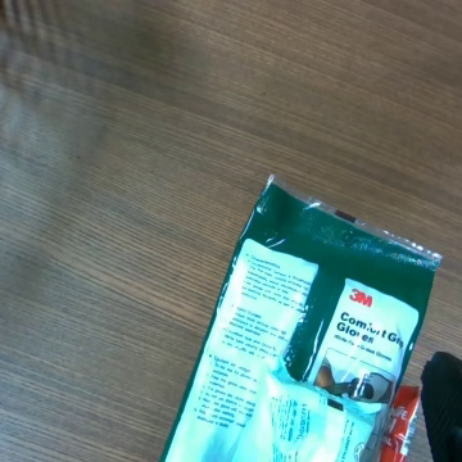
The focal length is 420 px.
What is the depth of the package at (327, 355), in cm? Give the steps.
Real size ≈ 12.8 cm
Edge pixels: (213, 316), (399, 381)
Apparent size = √((399 − 213)² + (381 − 316)²) = 197 px
Distance from the camera = focal length × real size ÷ apparent size = 420 × 12.8 ÷ 197 = 27.3 cm
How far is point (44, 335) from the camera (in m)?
0.265
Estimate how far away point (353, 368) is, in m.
0.265
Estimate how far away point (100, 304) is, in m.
0.272
